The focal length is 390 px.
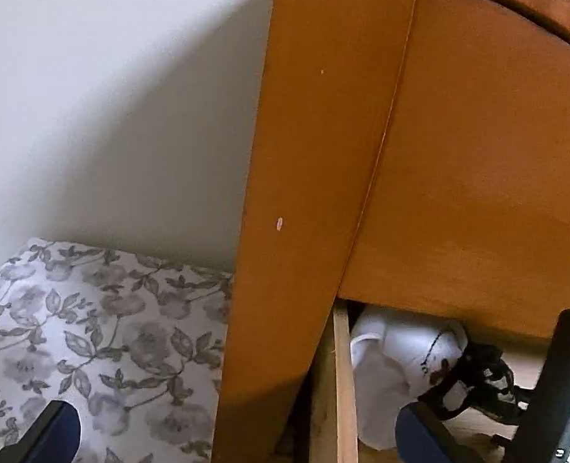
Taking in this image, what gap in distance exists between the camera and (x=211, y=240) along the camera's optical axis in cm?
61.4

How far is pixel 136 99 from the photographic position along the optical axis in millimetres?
505

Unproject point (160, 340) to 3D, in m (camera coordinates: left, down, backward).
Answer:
(0.162, 0.140, -0.465)

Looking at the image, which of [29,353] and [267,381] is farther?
[29,353]

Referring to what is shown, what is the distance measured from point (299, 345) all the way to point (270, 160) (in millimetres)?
96

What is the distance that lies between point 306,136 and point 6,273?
598 millimetres

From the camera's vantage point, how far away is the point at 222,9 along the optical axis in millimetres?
441

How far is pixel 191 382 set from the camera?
41.9cm

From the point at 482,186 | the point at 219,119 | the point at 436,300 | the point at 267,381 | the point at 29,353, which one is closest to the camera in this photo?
the point at 482,186

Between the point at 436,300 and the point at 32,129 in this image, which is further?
the point at 32,129

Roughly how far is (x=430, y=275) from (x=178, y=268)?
49.1 centimetres

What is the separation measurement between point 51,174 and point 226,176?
12.10 inches

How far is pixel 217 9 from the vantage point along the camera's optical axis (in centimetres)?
44.2

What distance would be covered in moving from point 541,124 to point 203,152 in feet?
1.557

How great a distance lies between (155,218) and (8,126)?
0.321m

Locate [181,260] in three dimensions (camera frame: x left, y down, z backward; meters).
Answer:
(0.175, 0.047, -0.632)

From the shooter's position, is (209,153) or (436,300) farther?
(209,153)

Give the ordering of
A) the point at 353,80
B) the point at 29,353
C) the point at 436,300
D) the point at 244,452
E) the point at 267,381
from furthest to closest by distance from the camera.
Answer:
the point at 29,353, the point at 244,452, the point at 267,381, the point at 436,300, the point at 353,80

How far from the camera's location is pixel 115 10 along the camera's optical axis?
1.432 feet

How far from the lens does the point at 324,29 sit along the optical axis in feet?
0.386

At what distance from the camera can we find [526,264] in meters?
0.165

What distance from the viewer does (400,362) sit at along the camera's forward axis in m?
0.230

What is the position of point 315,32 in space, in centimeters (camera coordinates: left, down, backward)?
(-1.2, -6.8, -11.8)
